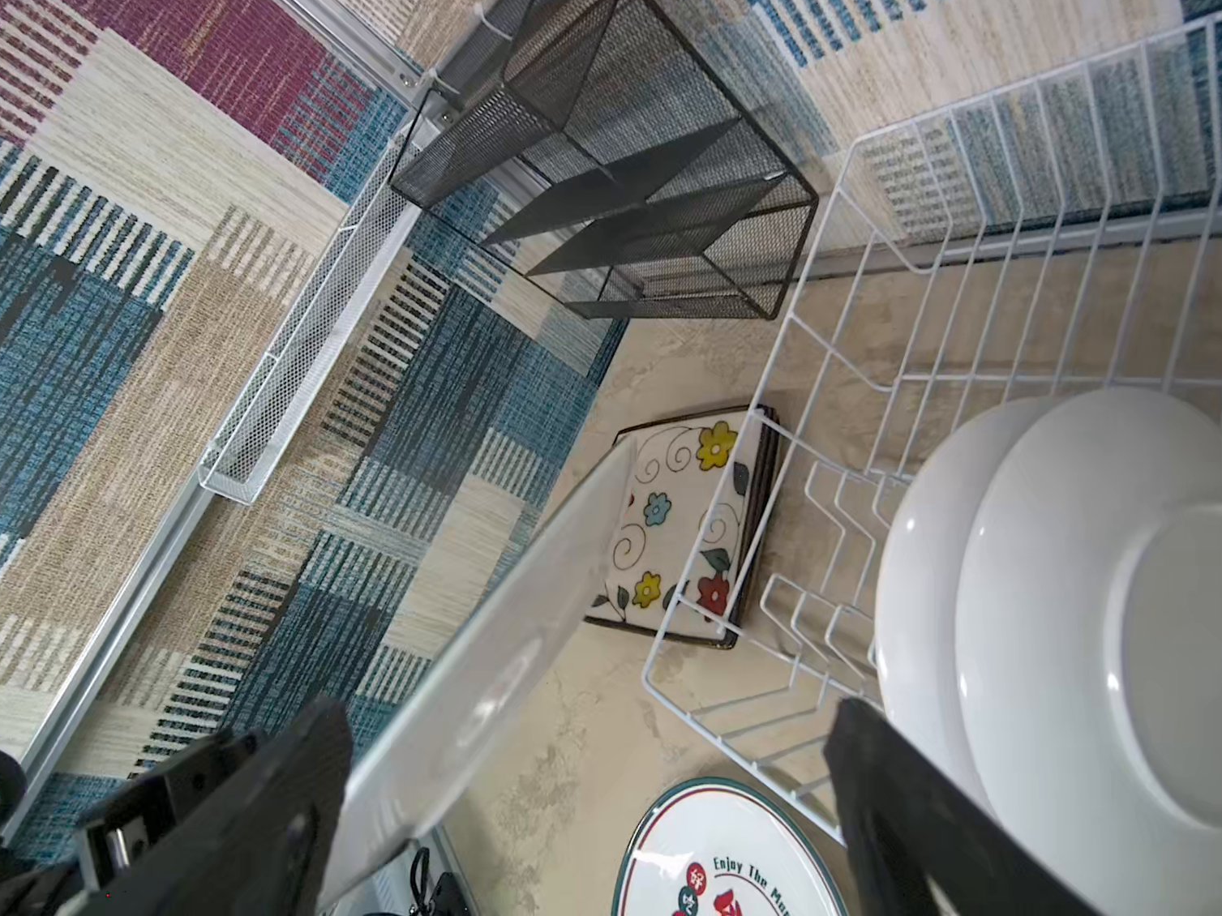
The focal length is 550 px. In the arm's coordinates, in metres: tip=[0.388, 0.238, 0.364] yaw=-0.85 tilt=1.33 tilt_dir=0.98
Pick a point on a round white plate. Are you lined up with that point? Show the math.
Round white plate: at (720, 857)
Spot straight below the gripper: (1100, 899)
Gap right in the image ≈ -0.220 m
Gap up in the image ≈ 0.033 m
Image right, in the arm's axes = (cos(yaw), sin(yaw)) = (cos(-0.85), sin(-0.85)) = (0.660, -0.751)
Image up, in the arm's axes = (-sin(yaw), cos(yaw)) = (0.751, 0.660)
Move = gap right × image right + gap up × image up = -0.220 × (0.660, -0.751) + 0.033 × (0.751, 0.660) = (-0.120, 0.187) m
Target = tip + move = (0.388, 0.238) + (-0.120, 0.187) = (0.268, 0.425) m
Length of the move = √((-0.120)² + 0.187²) = 0.222 m
Lined up (within 0.02 m)? 0.222 ≥ 0.02, so no
